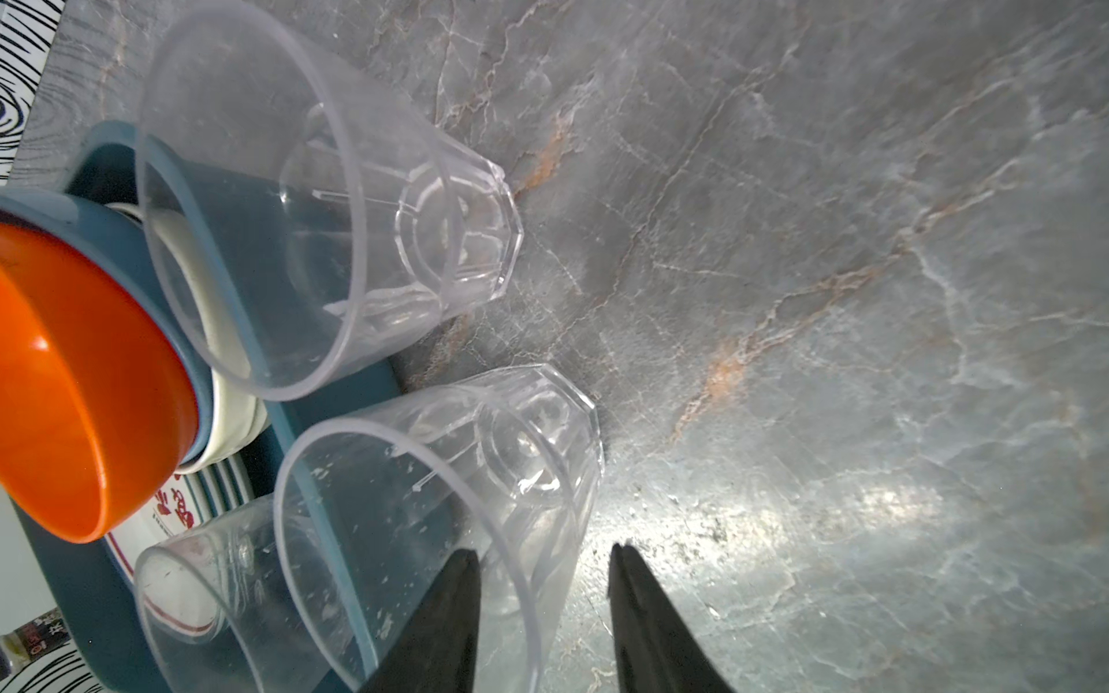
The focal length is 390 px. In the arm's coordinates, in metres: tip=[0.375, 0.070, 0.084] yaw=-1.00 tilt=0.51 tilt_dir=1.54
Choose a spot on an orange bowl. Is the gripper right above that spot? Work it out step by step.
Orange bowl: pixel (98, 402)
Going straight down, the gripper lands at: (613, 441)
Error right in the image ≈ -0.135 m
Error up in the image ≈ 0.028 m
Image right, in the arm's axes = (cos(yaw), sin(yaw)) = (cos(-1.00), sin(-1.00)) = (0.540, -0.841)
Image up, in the arm's axes = (-sin(yaw), cos(yaw)) = (0.841, 0.540)
Move = error right × image right + error up × image up = -0.135 × (0.540, -0.841) + 0.028 × (0.841, 0.540) = (-0.049, 0.129) m
New position = tip + move = (0.375, 0.070) + (-0.049, 0.129) = (0.326, 0.199) m
Length of the move = √((-0.049)² + 0.129²) = 0.138 m
Lined up (within 0.02 m)? 0.138 ≥ 0.02, so no
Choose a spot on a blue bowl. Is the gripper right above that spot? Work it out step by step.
Blue bowl: pixel (94, 229)
Going straight down, the gripper lands at: (613, 441)
Error right in the image ≈ -0.162 m
Error up in the image ≈ 0.079 m
Image right, in the arm's axes = (cos(yaw), sin(yaw)) = (cos(-1.00), sin(-1.00)) = (0.540, -0.841)
Image up, in the arm's axes = (-sin(yaw), cos(yaw)) = (0.841, 0.540)
Move = error right × image right + error up × image up = -0.162 × (0.540, -0.841) + 0.079 × (0.841, 0.540) = (-0.021, 0.179) m
New position = tip + move = (0.375, 0.070) + (-0.021, 0.179) = (0.354, 0.249) m
Length of the move = √((-0.021)² + 0.179²) = 0.180 m
Lined up (within 0.02 m)? 0.180 ≥ 0.02, so no
